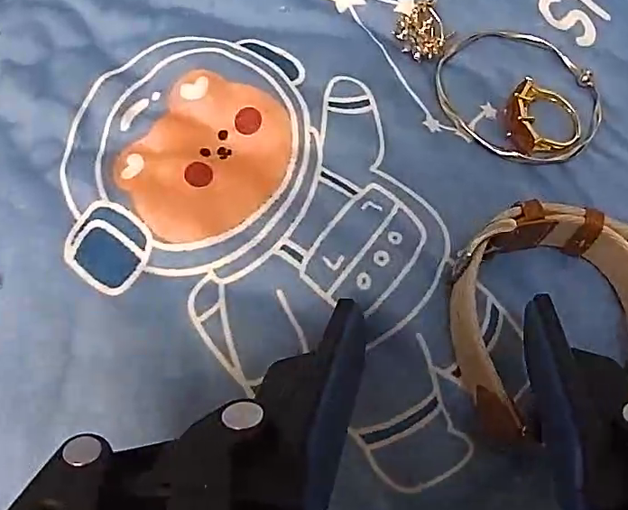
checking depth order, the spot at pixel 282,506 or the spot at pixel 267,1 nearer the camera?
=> spot at pixel 282,506
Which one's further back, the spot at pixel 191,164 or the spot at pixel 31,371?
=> spot at pixel 191,164
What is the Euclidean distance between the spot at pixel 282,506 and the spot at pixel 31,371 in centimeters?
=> 7.5
